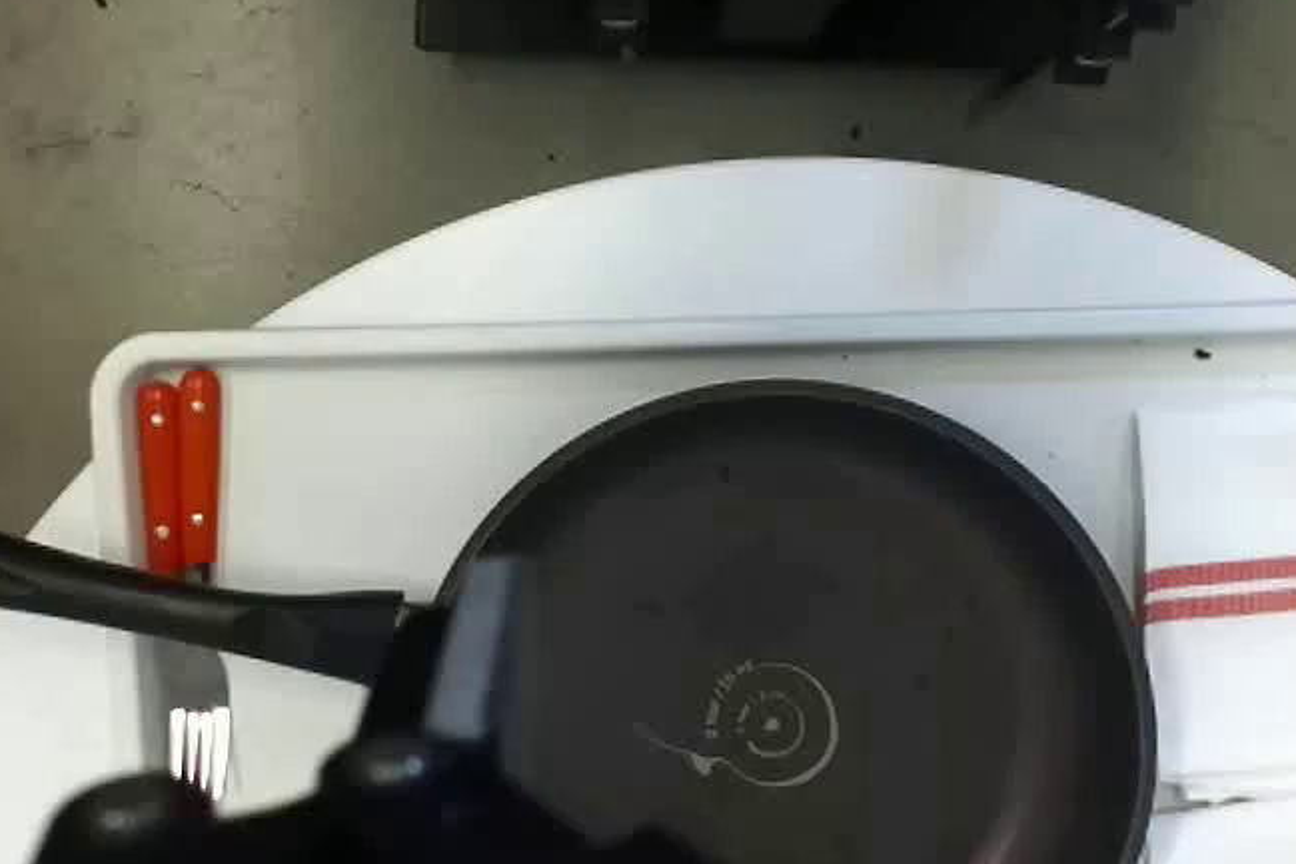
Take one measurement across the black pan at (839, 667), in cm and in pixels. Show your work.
True size ≈ 30.8 cm
Edge pixels: (500, 506), (1149, 792)
Size in the image = √((1149 − 500)² + (792 − 506)²) = 709 px
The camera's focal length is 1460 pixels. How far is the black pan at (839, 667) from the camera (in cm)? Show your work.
Depth = focal length × true size / size in the image = 1460 × 30.8 / 709 = 63.4 cm
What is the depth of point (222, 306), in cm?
158.6
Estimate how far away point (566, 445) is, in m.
0.647
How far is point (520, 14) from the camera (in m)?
1.479
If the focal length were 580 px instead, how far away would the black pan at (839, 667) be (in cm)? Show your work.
Depth = focal length × true size / size in the image = 580 × 30.8 / 709 = 25.2 cm
